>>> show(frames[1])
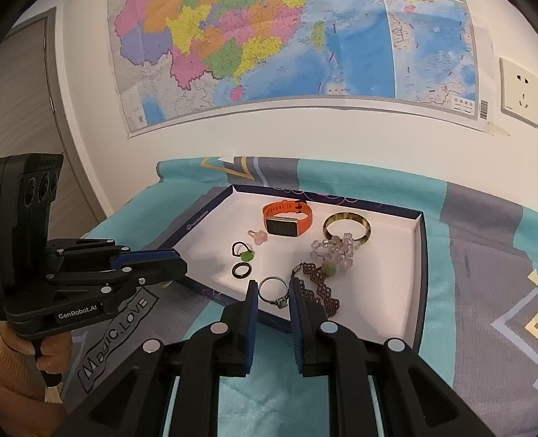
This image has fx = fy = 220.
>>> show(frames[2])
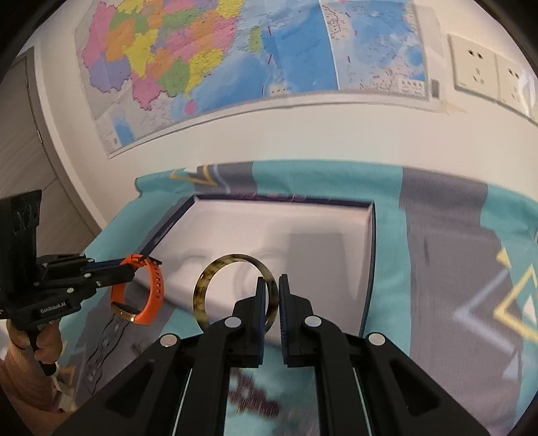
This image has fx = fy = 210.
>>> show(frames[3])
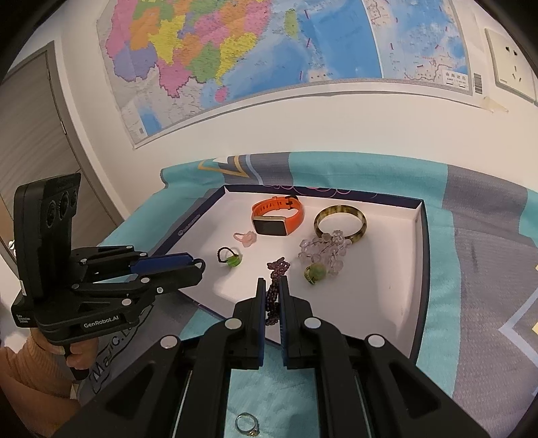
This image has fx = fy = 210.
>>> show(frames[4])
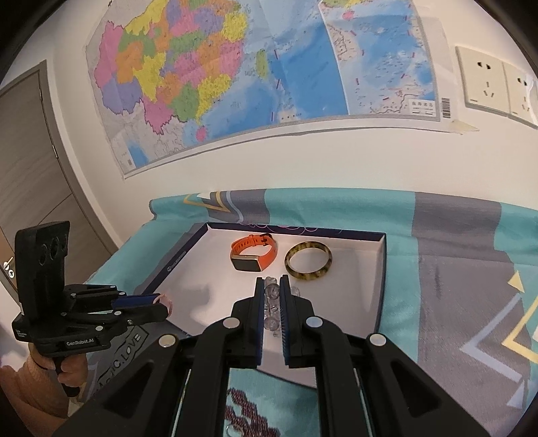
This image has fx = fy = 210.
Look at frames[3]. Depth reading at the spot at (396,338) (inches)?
roughly 4.9in

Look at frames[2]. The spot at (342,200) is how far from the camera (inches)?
roughly 9.8in

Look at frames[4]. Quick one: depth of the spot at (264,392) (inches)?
roughly 5.9in

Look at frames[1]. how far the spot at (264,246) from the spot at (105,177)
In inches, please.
roughly 46.7in

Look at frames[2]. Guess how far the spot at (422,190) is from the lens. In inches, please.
roughly 9.8in

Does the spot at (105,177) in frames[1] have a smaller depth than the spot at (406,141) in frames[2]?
nope

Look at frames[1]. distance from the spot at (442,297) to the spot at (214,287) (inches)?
roughly 9.8in

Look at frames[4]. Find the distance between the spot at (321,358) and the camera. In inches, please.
roughly 2.4in

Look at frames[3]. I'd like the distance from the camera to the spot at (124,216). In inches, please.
roughly 47.4in

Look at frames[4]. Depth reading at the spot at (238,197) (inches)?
roughly 15.7in

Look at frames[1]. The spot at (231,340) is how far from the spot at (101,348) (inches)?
roughly 9.3in

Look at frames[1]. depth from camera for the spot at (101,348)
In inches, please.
roughly 6.7in

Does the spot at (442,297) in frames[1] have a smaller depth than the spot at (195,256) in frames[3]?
yep

